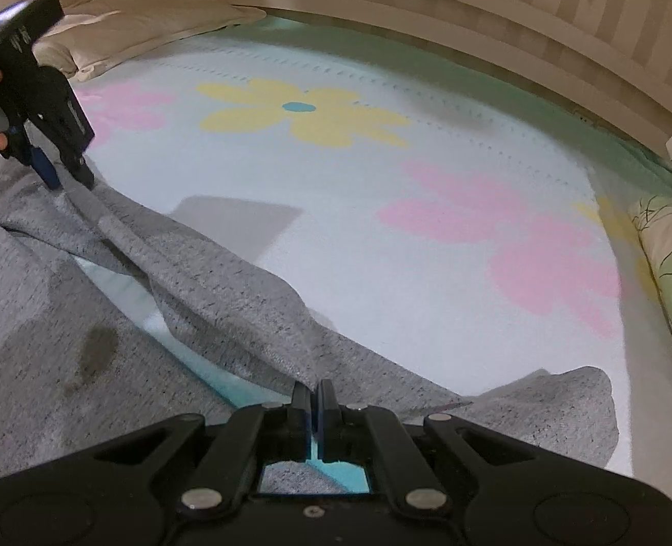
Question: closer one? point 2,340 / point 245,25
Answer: point 2,340

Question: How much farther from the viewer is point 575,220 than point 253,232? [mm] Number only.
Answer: 128

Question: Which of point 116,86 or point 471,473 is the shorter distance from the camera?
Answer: point 471,473

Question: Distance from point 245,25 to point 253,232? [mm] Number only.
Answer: 946

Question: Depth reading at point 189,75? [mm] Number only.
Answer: 585

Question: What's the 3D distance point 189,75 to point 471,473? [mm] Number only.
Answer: 721

